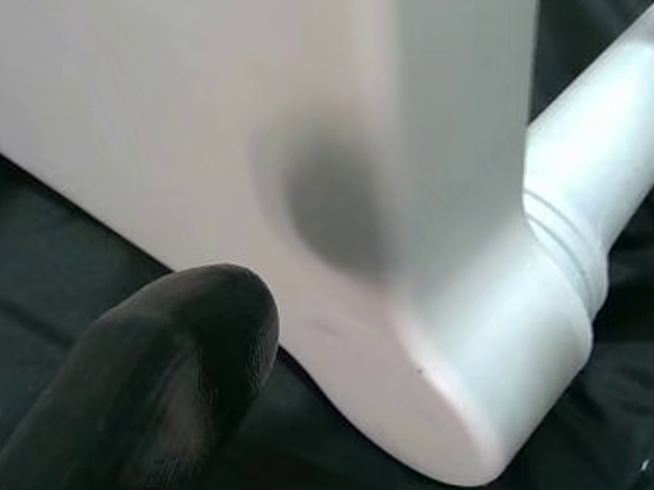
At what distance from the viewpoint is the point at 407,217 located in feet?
0.327

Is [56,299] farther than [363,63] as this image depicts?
Yes

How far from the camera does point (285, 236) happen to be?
0.406ft

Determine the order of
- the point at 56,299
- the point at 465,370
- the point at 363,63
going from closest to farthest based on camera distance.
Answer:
the point at 363,63, the point at 465,370, the point at 56,299

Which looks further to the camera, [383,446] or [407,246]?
[383,446]

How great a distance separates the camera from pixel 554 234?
0.142 meters

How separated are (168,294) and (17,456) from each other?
0.026m

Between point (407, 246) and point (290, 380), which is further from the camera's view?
point (290, 380)

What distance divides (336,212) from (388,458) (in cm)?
6.2

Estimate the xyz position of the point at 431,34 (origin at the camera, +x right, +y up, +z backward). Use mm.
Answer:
(13, 25, -82)

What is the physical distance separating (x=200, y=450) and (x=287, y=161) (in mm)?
48

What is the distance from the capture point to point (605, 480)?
12.8cm

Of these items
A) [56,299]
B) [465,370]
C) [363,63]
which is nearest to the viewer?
[363,63]

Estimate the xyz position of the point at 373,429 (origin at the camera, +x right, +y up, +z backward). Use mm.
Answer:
(10, -39, -145)

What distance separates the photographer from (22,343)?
0.170m

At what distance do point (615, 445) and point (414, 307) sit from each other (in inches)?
2.21

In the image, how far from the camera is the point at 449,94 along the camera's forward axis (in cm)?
9.0

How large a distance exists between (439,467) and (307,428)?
0.105 ft

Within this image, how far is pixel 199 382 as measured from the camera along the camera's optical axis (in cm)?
7.6

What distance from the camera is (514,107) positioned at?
0.346ft

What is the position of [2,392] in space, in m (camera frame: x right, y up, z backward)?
(-0.071, -0.032, -0.162)

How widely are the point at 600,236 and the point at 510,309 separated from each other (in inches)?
1.48

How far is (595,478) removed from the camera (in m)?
0.129
